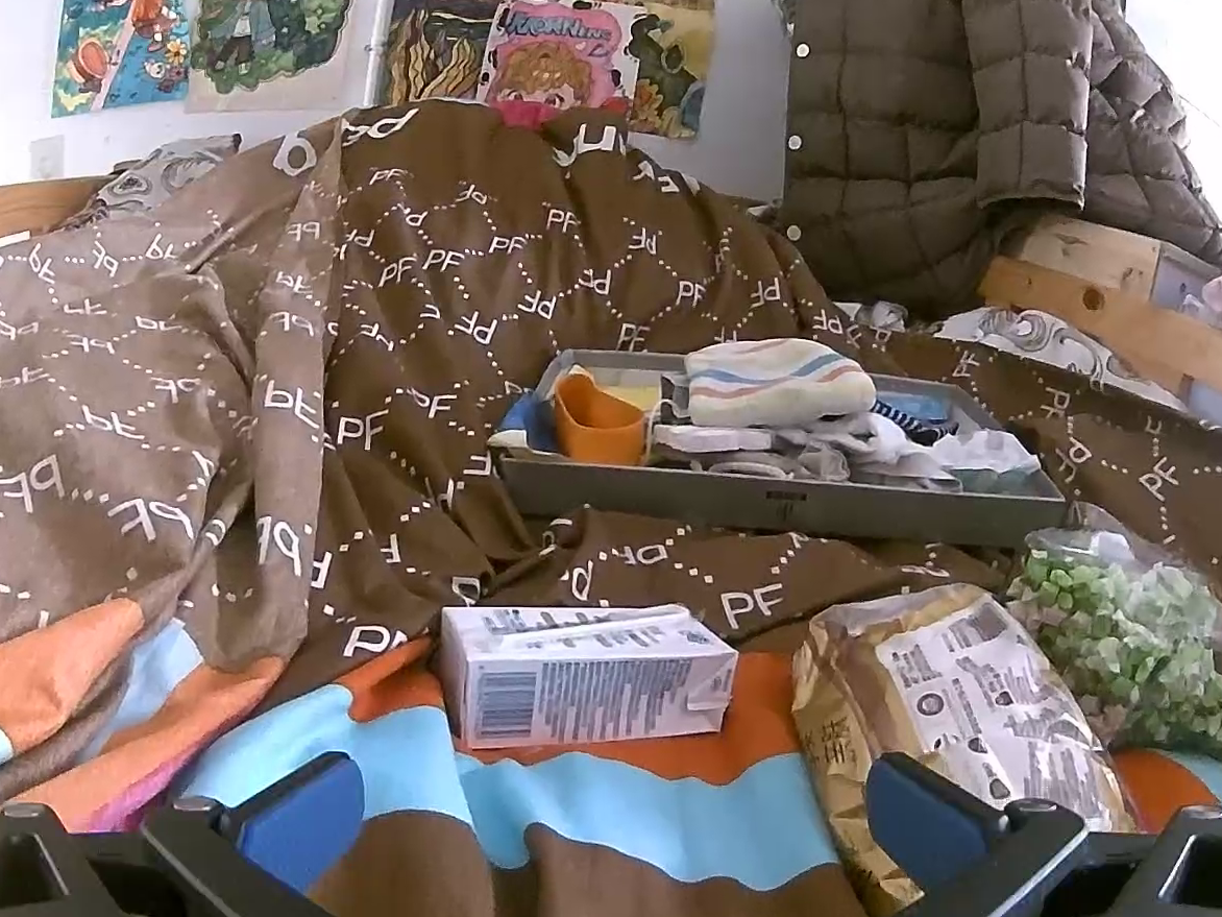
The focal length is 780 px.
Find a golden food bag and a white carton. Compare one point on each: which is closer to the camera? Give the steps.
Golden food bag: pixel (950, 729), depth ≈ 25.3 cm
White carton: pixel (585, 677), depth ≈ 29.7 cm
Comparison: 25.3 < 29.7
Answer: golden food bag
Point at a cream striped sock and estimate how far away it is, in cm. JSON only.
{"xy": [778, 380], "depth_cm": 50.5}
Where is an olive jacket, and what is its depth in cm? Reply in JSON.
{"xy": [939, 82], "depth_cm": 79.0}
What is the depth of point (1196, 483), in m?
0.45
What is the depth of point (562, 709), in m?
0.30
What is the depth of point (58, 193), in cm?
67.0
